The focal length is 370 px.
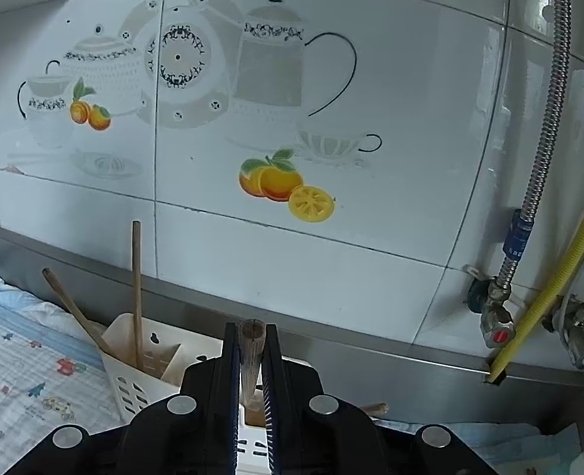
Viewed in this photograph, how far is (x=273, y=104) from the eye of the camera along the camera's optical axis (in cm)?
33.0

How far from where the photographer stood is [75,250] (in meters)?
0.459

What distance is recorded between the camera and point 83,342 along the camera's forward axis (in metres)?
0.448

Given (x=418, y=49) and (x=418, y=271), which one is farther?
(x=418, y=271)

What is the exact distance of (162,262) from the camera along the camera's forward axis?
436mm

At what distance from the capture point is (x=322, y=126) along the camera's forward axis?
1.086 ft

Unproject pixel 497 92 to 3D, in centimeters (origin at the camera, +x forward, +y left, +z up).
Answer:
(28.2, -19.5, 13.3)

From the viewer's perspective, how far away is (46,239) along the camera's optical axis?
0.465m

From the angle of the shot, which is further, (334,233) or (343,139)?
(334,233)

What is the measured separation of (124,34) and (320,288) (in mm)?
354

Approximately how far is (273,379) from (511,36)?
0.347 metres

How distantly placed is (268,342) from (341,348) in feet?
1.046

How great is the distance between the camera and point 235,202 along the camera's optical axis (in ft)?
1.253

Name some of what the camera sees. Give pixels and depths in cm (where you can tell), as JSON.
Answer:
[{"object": "wooden chopstick", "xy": [249, 344], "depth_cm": 11.3}, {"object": "holder", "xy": [151, 373]}]

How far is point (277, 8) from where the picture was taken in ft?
0.946

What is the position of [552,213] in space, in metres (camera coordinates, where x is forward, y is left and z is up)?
(0.315, -0.277, 0.026)

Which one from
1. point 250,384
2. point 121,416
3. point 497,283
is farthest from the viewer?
point 121,416

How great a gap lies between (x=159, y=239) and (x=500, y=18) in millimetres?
443
